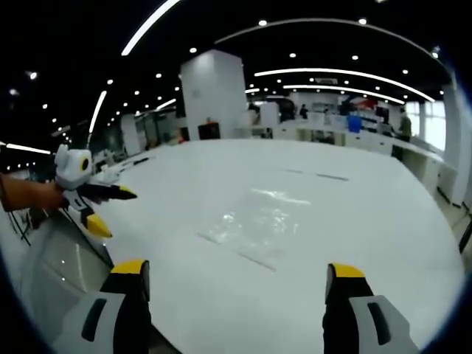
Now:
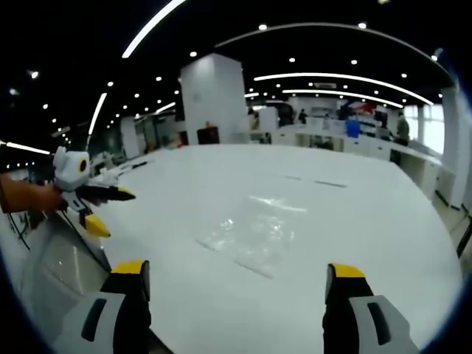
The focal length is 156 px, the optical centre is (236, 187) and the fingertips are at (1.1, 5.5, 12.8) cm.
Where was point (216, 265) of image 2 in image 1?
[219, 258]
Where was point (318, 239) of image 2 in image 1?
[321, 231]
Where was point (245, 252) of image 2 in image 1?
[248, 244]
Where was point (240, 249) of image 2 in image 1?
[243, 242]
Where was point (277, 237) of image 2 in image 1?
[281, 230]
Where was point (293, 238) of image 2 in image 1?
[296, 230]
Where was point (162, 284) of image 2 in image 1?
[164, 280]
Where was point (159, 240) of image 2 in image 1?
[161, 236]
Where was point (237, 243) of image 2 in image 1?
[239, 236]
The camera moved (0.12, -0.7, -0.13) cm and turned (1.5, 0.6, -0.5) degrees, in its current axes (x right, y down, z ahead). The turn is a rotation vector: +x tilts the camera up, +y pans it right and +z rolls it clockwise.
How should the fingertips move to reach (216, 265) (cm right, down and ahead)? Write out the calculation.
In image 1: (219, 258)
Lens distortion: small
With the camera's turn undone = (219, 258) rotated by (-1.5, -0.6, 0.5) degrees = (216, 263)
Parallax in y = 263 − 265 = -2 px, too small to triangulate
Depth by eye ≈ 23.5 cm
Right of the camera ≈ -3.4 cm
Down from the camera ≈ 12.9 cm
Offset = (right, down, depth) − fingertips = (-3.4, 12.9, 23.5) − (1.1, 5.5, 12.8) = (-4.5, 7.4, 10.7) cm
Between the fingers? no
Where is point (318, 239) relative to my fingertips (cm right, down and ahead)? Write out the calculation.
In image 1: (321, 231)
Lens distortion: too large to triangulate
Depth by eye ≈ 25.8 cm
Right of the camera ≈ 15.6 cm
Down from the camera ≈ 9.9 cm
Offset = (right, down, depth) − fingertips = (15.6, 9.9, 25.8) − (1.1, 5.5, 12.8) = (14.5, 4.4, 13.0) cm
Between the fingers? no
